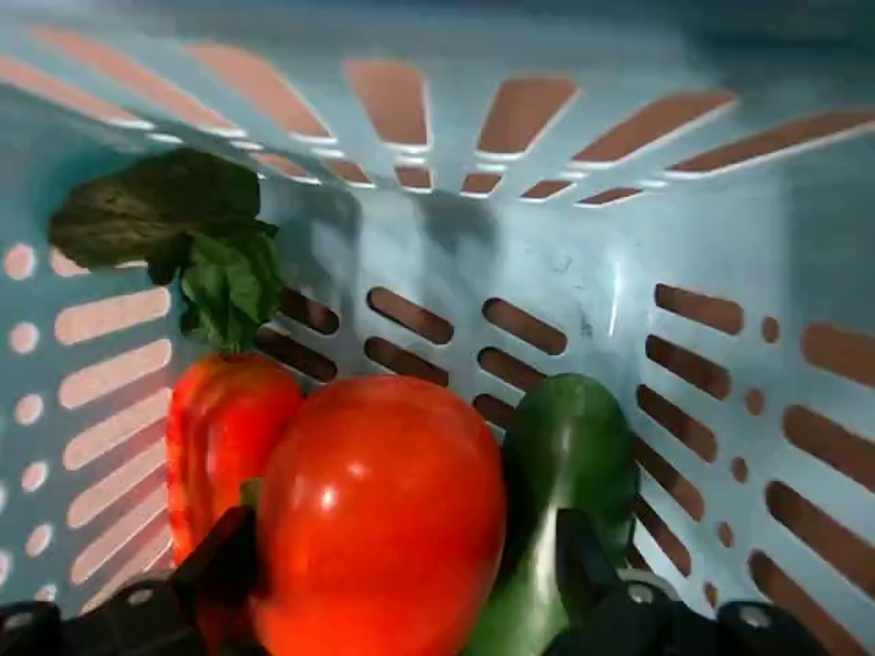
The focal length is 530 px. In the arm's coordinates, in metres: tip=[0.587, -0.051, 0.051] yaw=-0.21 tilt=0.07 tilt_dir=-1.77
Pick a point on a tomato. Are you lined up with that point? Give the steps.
Tomato: at (376, 520)
Going straight down, the gripper lands at: (410, 515)
Offset right in the picture ~ -0.006 m
Offset up in the picture ~ 0.015 m
Picture right, in the arm's axes = (cos(yaw), sin(yaw)) = (cos(-0.21), sin(-0.21)) = (0.978, -0.208)
Picture up, in the arm's axes = (-sin(yaw), cos(yaw)) = (0.208, 0.978)
Move = offset right * picture right + offset up * picture up = -0.006 * (0.978, -0.208) + 0.015 * (0.208, 0.978) = (-0.003, 0.016) m
New position = tip + move = (0.587, -0.051) + (-0.003, 0.016) = (0.584, -0.035) m
Length of the move = sqrt((-0.003)**2 + 0.016**2) = 0.016 m
Lined up (within 0.02 m)? 0.016 < 0.02, so yes
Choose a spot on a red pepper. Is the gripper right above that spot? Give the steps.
Red pepper: at (218, 422)
Going straight down, the gripper lands at: (410, 515)
Offset right in the picture ~ -0.056 m
Offset up in the picture ~ 0.028 m
Picture right, in the arm's axes = (cos(yaw), sin(yaw)) = (cos(-0.21), sin(-0.21)) = (0.978, -0.208)
Picture up, in the arm's axes = (-sin(yaw), cos(yaw)) = (0.208, 0.978)
Move = offset right * picture right + offset up * picture up = -0.056 * (0.978, -0.208) + 0.028 * (0.208, 0.978) = (-0.049, 0.039) m
New position = tip + move = (0.587, -0.051) + (-0.049, 0.039) = (0.538, -0.012) m
Length of the move = sqrt((-0.049)**2 + 0.039**2) = 0.063 m
Lined up (within 0.02 m)? 0.063 >= 0.02, so no
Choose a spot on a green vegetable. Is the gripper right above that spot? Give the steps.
Green vegetable: at (569, 463)
Going straight down, the gripper lands at: (410, 515)
Offset right in the picture ~ 0.049 m
Offset up in the picture ~ 0.011 m
Picture right, in the arm's axes = (cos(yaw), sin(yaw)) = (cos(-0.21), sin(-0.21)) = (0.978, -0.208)
Picture up, in the arm's axes = (-sin(yaw), cos(yaw)) = (0.208, 0.978)
Move = offset right * picture right + offset up * picture up = 0.049 * (0.978, -0.208) + 0.011 * (0.208, 0.978) = (0.050, 0.001) m
New position = tip + move = (0.587, -0.051) + (0.050, 0.001) = (0.637, -0.050) m
Length of the move = sqrt(0.050**2 + 0.001**2) = 0.050 m
Lined up (within 0.02 m)? 0.050 >= 0.02, so no
